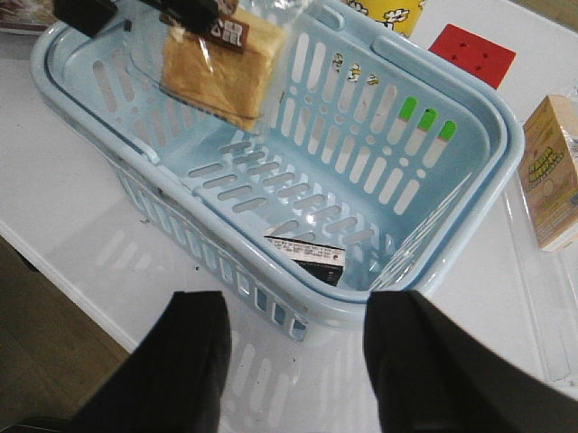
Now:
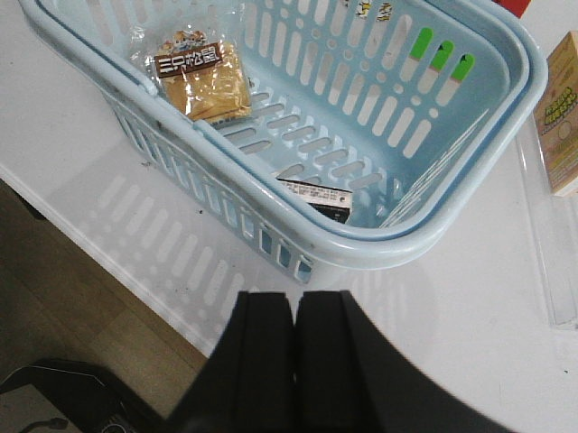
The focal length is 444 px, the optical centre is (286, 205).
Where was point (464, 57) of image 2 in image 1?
[448, 122]
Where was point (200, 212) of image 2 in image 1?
[197, 268]
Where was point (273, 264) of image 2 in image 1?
[268, 321]
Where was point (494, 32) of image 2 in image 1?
[473, 102]
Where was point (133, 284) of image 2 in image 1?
[128, 343]
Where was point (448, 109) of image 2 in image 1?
[434, 170]
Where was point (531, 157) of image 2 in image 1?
[518, 212]
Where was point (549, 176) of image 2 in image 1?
[536, 231]
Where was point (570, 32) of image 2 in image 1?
[547, 97]
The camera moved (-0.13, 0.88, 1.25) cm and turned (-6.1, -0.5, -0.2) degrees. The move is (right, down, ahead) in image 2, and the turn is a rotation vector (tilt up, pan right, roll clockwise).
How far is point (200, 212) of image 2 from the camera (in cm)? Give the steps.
Match in image 1: (197, 268)
Lens distortion: small
Without the rotation = (197, 268) rotated by (6.1, 0.5, 0.2) degrees = (202, 220)
Parallax in y = 220 - 212 = 8 px, too small to triangulate
Depth ~ 42.4 cm
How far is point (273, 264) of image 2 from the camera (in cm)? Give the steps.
Match in image 1: (268, 321)
Lens distortion: small
Without the rotation = (268, 321) rotated by (6.1, 0.5, 0.2) degrees = (272, 272)
Parallax in y = 272 - 264 = 8 px, too small to triangulate
Depth ~ 40.3 cm
